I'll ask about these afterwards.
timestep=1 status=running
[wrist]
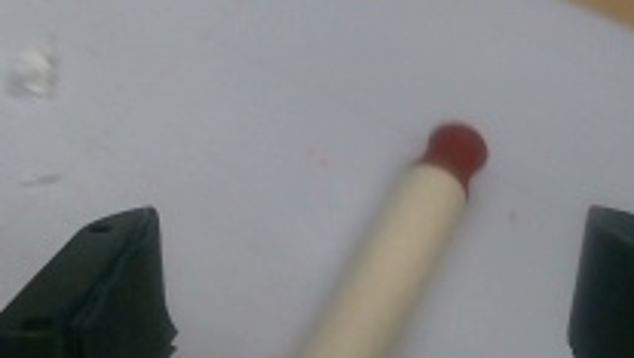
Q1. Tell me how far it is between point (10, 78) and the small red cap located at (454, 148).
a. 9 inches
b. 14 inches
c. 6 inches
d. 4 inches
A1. c.

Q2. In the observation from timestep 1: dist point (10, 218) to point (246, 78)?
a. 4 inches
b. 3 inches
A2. a.

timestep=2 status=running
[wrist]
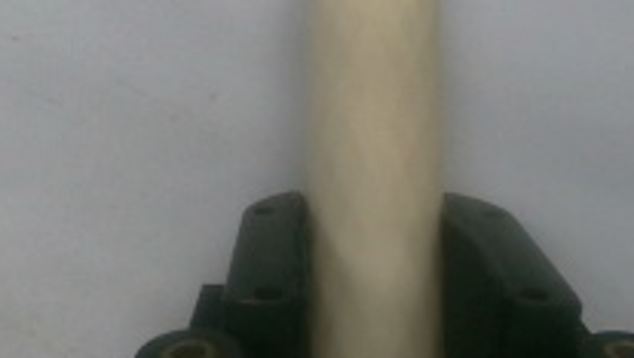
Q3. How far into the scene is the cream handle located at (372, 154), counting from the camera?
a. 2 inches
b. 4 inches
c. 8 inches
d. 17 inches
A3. b.

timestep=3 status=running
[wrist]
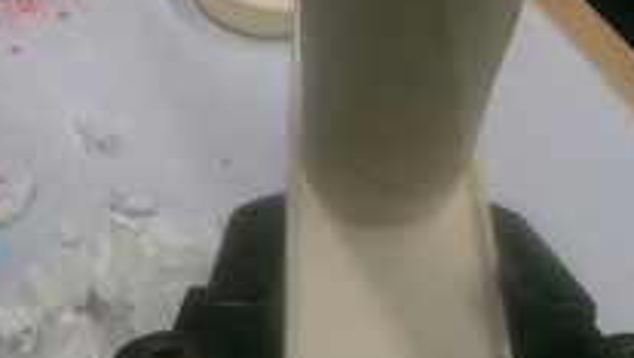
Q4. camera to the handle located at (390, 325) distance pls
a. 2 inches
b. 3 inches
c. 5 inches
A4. b.

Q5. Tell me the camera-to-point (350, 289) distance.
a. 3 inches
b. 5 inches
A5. a.

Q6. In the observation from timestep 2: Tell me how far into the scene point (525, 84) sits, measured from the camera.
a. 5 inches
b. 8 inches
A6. a.

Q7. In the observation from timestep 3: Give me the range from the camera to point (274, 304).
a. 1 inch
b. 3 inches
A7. b.

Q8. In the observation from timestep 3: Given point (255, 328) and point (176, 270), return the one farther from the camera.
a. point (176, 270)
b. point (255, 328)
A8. a.

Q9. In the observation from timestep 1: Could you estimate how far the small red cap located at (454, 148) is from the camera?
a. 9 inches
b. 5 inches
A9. a.

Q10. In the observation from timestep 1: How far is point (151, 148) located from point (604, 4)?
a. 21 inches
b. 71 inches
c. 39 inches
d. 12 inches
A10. d.

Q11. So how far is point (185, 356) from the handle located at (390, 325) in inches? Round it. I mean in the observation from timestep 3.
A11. 1 inch

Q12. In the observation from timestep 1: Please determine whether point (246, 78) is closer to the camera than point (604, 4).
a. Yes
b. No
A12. a.

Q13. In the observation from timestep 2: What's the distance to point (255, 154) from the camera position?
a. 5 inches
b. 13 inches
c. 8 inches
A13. a.

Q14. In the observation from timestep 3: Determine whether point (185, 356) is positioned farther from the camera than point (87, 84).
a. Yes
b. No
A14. b.

